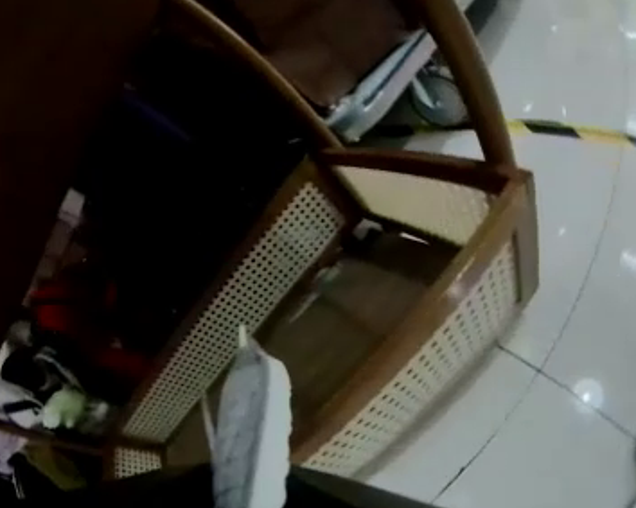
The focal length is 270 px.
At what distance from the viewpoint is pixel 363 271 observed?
19.93 inches

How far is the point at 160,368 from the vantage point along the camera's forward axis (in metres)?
0.40

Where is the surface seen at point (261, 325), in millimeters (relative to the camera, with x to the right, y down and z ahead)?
(-108, 139, 508)

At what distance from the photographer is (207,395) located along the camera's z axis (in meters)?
0.47

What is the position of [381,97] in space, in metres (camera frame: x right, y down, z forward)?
(0.108, -0.250, 0.438)

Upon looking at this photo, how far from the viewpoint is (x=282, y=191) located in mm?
457

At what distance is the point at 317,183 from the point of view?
491 millimetres

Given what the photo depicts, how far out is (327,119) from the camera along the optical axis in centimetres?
42.3

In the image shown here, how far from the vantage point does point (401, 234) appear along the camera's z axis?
0.52 m

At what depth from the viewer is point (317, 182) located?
19.27 inches

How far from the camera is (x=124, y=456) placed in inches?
13.09
